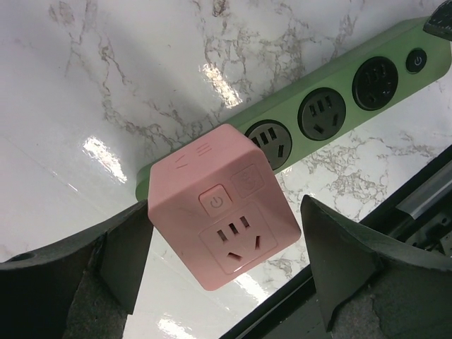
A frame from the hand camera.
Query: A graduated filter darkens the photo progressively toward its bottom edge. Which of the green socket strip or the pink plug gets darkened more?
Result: the pink plug
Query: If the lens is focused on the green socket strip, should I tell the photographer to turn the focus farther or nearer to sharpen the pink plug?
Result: nearer
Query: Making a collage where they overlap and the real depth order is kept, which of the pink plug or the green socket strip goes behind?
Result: the green socket strip
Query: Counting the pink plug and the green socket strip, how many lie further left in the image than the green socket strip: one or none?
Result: one
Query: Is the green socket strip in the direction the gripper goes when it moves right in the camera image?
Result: yes
